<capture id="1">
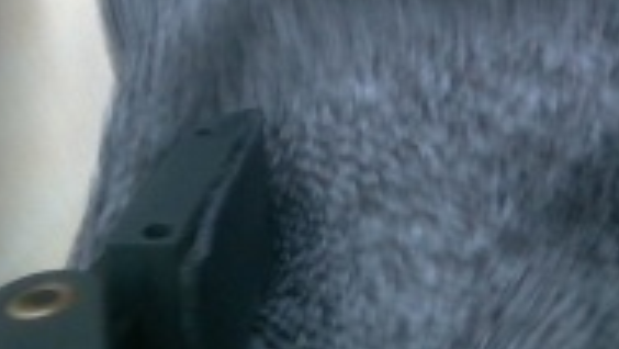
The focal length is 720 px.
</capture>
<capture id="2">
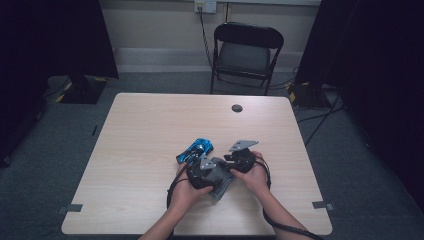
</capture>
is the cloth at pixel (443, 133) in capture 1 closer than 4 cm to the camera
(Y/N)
N

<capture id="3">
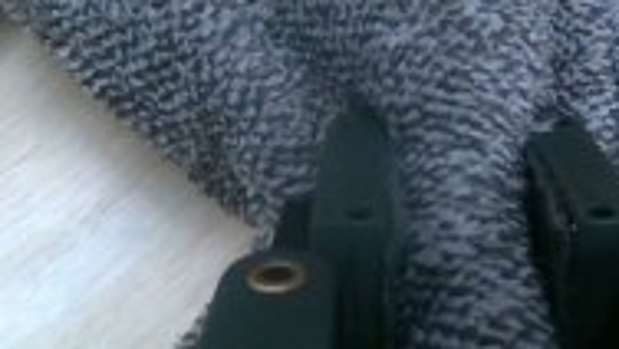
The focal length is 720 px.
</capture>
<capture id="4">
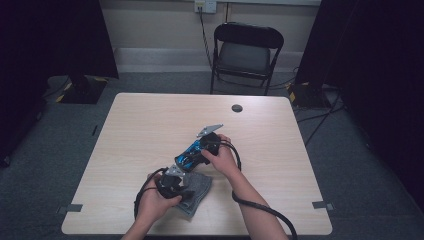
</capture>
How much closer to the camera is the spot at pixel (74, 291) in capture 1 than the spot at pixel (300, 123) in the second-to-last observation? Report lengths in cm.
2.8 cm

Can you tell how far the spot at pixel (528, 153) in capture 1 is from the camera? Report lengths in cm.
roughly 9.5 cm

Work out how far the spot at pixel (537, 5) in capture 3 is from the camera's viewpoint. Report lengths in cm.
roughly 10.2 cm

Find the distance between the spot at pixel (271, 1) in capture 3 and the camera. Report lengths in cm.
roughly 9.6 cm

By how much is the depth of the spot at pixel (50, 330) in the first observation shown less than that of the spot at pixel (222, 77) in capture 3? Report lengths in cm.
3.2 cm

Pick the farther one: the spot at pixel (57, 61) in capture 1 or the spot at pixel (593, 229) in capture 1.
the spot at pixel (57, 61) in capture 1

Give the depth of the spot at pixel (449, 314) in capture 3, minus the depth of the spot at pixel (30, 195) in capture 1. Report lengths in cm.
-5.2 cm

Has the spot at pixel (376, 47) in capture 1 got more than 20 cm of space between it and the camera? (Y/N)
N

